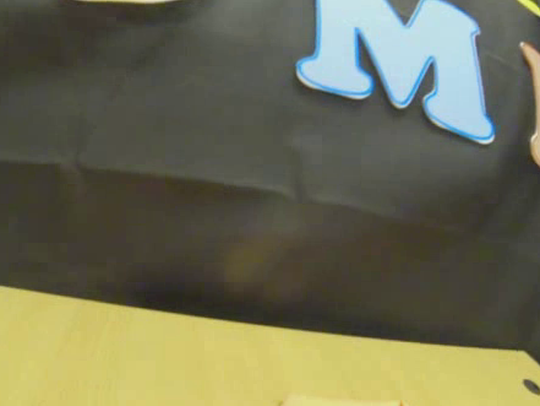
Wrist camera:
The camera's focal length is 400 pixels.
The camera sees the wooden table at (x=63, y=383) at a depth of 27.2 centimetres.
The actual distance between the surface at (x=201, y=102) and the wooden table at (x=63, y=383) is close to 44.3 centimetres.
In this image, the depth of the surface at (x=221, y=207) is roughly 54.9 centimetres.
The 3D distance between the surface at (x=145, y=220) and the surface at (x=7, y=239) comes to 20.5 centimetres.
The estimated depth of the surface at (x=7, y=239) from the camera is 46.0 centimetres.
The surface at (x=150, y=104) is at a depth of 51.7 centimetres.
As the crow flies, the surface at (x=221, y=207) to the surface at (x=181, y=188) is 6.2 centimetres.
